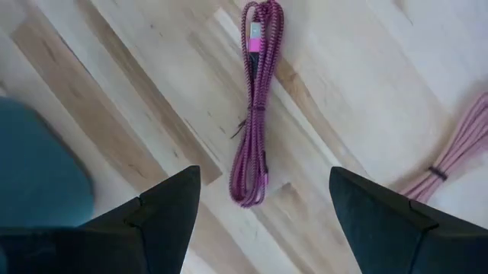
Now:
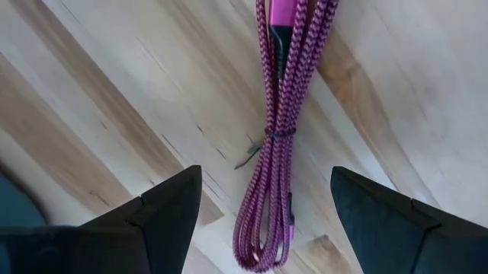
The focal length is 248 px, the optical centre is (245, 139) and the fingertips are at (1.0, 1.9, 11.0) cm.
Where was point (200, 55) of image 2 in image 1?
[210, 69]
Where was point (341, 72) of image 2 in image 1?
[287, 77]
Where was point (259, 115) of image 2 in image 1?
[244, 103]
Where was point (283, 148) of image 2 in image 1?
[258, 117]
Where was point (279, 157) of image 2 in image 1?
[256, 124]
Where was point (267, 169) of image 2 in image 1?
[249, 134]
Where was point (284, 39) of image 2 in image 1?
[254, 57]
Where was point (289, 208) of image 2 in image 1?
[264, 163]
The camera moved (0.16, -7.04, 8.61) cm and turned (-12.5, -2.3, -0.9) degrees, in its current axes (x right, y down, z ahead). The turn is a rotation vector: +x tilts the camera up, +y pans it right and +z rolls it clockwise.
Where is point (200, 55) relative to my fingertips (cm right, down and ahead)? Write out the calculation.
In image 1: (210, 69)
Lens distortion: small
Without the rotation = (210, 69) rotated by (12.5, 2.3, 0.9) degrees = (219, 6)
Disparity in y = 6 - 55 = -49 px
Pixels from centre = 6 - 139 = -133 px
Depth = (focal length * move down - pixels from centre * move ahead) / disparity = (248 * (-7.04) - (-133) * 8.61) / (-49) = (-1745.92 - (-1145.13)) / (-49) = -600.79 / (-49) = 12.3 cm
Right of the camera = (x - centre x) * depth / focal length = (200 - 245) * 12.3 / 248 = -2.2 cm
Down from the camera = (y - centre y) * depth / focal length = (55 - 139) * 12.3 / 248 = -4.2 cm
From the fingertips = (right, down, depth) - fingertips = (-2.2, -4.2, 12.3) - (1.0, 1.9, 11.0) = (-3.2, -6.1, 1.3) cm
Between the fingers? no
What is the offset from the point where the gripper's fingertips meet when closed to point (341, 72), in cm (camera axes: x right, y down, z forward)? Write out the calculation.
In image 1: (287, 77)
Lens distortion: small
Without the rotation = (287, 77) rotated by (12.5, 2.3, 0.9) degrees = (303, 15)
Disparity in y = 15 - 72 = -57 px
Pixels from centre = 15 - 139 = -124 px
Depth = (focal length * move down - pixels from centre * move ahead) / disparity = (248 * (-7.04) - (-124) * 8.61) / (-57) = (-1745.92 - (-1067.64)) / (-57) = -678.28 / (-57) = 11.9 cm
Right of the camera = (x - centre x) * depth / focal length = (341 - 245) * 11.9 / 248 = 4.6 cm
Down from the camera = (y - centre y) * depth / focal length = (72 - 139) * 11.9 / 248 = -3.2 cm
From the fingertips = (right, down, depth) - fingertips = (4.6, -3.2, 11.9) - (1.0, 1.9, 11.0) = (3.6, -5.1, 0.9) cm
Between the fingers? no
